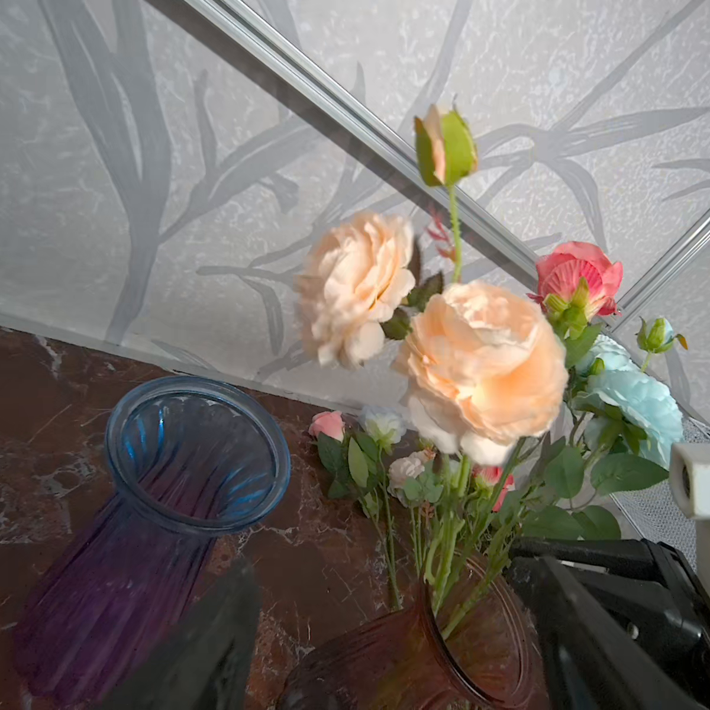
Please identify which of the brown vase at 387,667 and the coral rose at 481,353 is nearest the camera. The coral rose.
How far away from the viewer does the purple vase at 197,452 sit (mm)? Maybe 265 mm.
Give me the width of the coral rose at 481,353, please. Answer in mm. Somewhere near 68 mm.
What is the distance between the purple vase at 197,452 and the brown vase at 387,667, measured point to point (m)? Just about 0.194 m.
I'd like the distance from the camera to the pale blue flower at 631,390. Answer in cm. It's roughly 28.9 cm from the lens.
